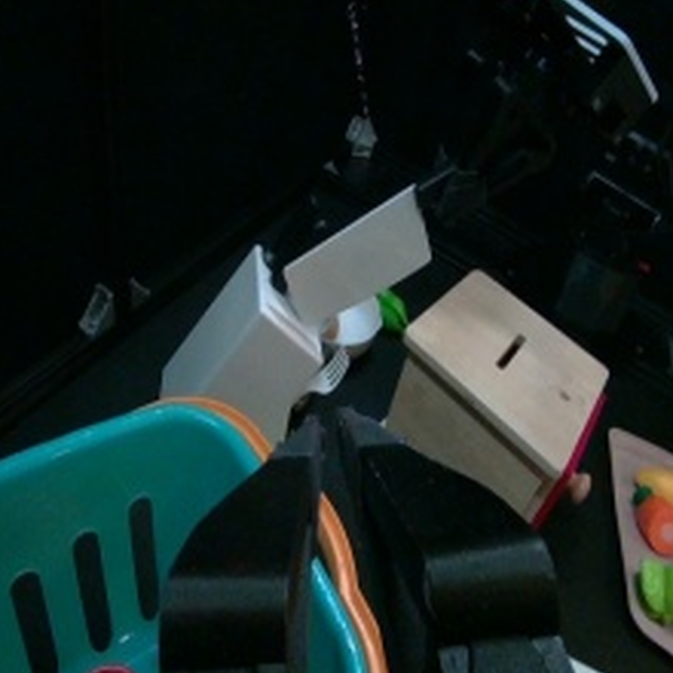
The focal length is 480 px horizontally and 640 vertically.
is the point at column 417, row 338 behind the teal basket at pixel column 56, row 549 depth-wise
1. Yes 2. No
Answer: 1
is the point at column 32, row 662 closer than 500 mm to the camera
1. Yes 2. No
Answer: 1
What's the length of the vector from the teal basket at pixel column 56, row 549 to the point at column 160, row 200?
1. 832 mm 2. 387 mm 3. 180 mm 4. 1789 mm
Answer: 2
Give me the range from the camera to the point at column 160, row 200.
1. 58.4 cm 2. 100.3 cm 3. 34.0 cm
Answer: 1
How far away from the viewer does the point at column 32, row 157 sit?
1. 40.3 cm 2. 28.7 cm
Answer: 1
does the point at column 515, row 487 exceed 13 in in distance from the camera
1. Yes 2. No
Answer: 1
